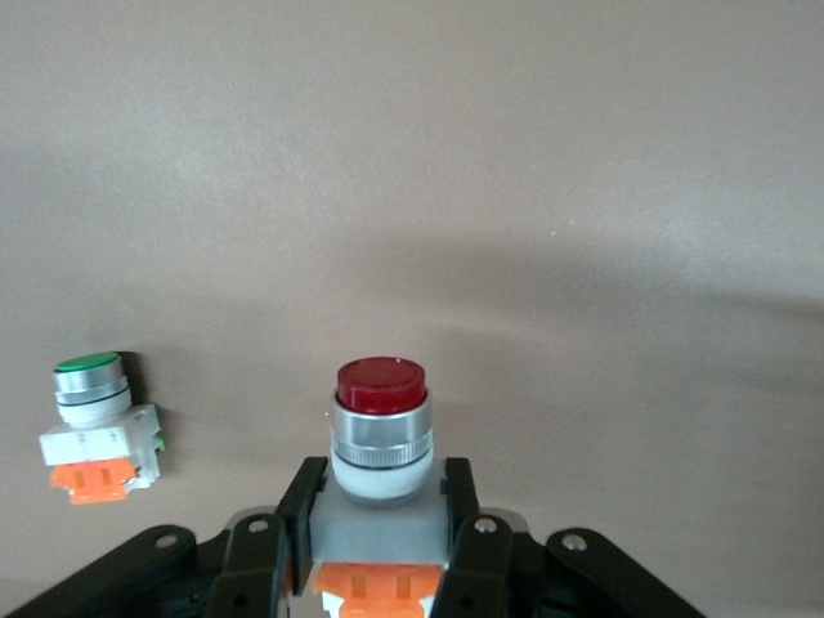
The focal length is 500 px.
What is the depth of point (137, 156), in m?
0.218
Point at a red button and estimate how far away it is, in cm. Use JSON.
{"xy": [379, 385], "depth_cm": 12.6}
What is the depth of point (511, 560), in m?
0.108
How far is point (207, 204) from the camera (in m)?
0.223
